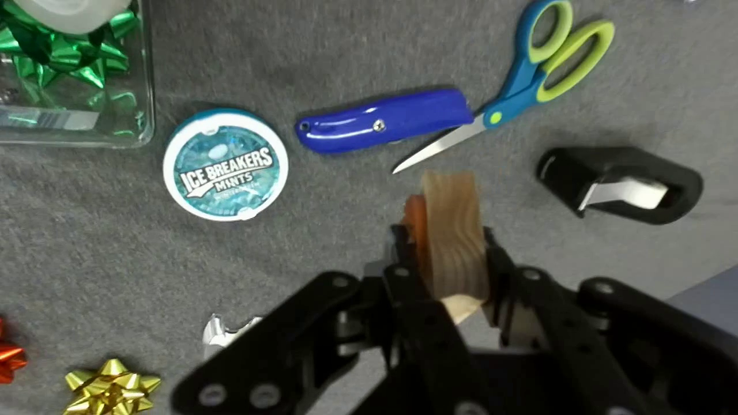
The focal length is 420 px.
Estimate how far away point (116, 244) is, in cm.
29.4
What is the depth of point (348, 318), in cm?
11.6
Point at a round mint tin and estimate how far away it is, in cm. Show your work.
Position in the image: (226, 168)
Opposite edges: (163, 165), (287, 165)
Size in pixels = 287 − 163 = 124 px
Actual size ≈ 7.7 cm
Distance from the camera = focal length × actual size / size in pixels = 420 × 7.7 / 124 = 26.1 cm
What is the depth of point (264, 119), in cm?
28.5
